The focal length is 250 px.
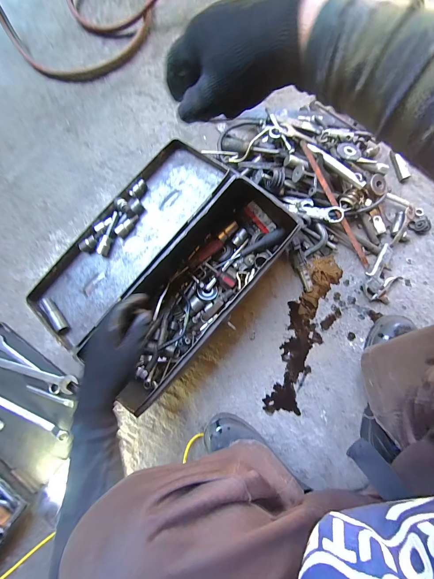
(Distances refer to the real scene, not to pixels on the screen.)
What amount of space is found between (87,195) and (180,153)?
267 millimetres

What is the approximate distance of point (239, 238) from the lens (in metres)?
0.544

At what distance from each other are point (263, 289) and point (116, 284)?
31.2cm

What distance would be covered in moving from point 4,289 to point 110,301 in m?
0.347

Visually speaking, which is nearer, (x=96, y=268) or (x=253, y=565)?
(x=253, y=565)

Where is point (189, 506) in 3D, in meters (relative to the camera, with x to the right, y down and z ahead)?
(-0.022, 0.174, 0.200)

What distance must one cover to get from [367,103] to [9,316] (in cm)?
75.9

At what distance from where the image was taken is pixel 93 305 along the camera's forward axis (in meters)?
0.478

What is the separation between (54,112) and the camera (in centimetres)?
65.3

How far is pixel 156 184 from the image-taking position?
0.516m

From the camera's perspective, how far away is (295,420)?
0.541m

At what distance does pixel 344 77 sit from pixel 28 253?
710mm

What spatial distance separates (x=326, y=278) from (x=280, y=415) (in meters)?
0.323

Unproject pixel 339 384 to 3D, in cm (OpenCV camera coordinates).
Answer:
(26.8, 20.7, 54.4)

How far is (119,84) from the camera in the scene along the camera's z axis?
25.97 inches

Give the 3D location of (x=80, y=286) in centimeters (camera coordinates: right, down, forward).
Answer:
(-27.4, -0.7, 50.0)

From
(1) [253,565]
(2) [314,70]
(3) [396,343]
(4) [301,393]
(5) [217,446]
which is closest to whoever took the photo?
(2) [314,70]

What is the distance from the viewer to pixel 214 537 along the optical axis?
193 mm

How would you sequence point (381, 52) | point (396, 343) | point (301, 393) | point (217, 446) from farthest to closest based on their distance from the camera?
point (301, 393), point (217, 446), point (396, 343), point (381, 52)

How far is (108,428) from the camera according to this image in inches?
13.08

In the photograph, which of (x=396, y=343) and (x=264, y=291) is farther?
(x=264, y=291)

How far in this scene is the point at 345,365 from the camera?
54.7cm

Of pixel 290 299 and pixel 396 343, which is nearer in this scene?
pixel 396 343
